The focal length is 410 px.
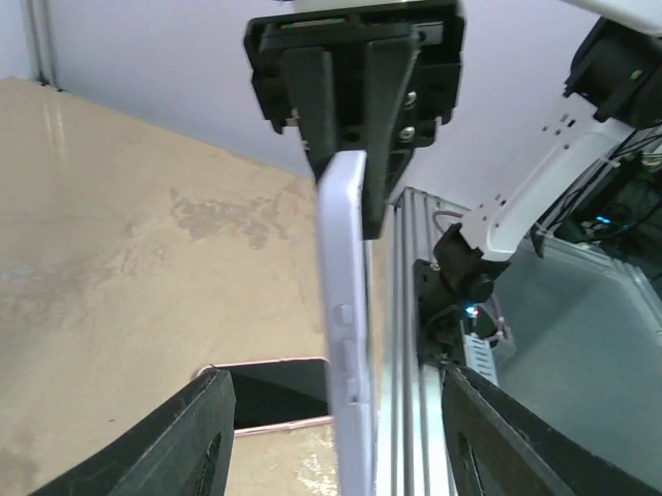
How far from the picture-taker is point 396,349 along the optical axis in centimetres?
54.0

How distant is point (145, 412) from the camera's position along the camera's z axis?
384mm

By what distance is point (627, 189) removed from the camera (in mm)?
2607

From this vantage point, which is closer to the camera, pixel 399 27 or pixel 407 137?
pixel 399 27

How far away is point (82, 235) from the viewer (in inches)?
19.88

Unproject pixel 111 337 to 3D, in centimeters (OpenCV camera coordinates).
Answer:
(-23.4, 9.3, 42.5)

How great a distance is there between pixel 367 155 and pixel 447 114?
7.8cm

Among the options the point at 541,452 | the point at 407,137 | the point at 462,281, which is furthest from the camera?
the point at 462,281

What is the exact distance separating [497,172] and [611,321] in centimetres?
35.1

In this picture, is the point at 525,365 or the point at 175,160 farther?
the point at 175,160

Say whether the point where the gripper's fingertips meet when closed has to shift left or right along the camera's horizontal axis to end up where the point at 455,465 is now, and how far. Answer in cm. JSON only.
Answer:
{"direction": "right", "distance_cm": 2.6}

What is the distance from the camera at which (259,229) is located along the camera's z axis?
0.617 meters

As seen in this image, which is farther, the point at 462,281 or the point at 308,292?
the point at 308,292

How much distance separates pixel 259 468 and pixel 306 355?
0.138 metres

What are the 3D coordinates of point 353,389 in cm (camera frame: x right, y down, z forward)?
(0.6, 4.4, 12.6)

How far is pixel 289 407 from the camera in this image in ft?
1.403

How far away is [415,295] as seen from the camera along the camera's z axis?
0.626 meters

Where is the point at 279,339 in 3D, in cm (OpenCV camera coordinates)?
(-6.4, 10.9, 49.0)

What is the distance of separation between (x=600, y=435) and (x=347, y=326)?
1.975 feet

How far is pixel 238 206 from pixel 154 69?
0.325 m

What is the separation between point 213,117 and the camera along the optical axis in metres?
0.775

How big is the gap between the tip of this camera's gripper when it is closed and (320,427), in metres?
0.368

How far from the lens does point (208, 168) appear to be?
2.248 feet

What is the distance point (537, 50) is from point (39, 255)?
2.528 feet

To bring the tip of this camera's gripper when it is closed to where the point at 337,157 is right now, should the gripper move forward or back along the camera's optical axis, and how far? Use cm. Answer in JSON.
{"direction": "forward", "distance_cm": 3.5}

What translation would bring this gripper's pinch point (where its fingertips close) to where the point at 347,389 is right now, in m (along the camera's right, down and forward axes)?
(0.003, 0.010, 0.031)

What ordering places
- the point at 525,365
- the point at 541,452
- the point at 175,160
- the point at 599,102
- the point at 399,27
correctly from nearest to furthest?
the point at 541,452
the point at 399,27
the point at 599,102
the point at 525,365
the point at 175,160
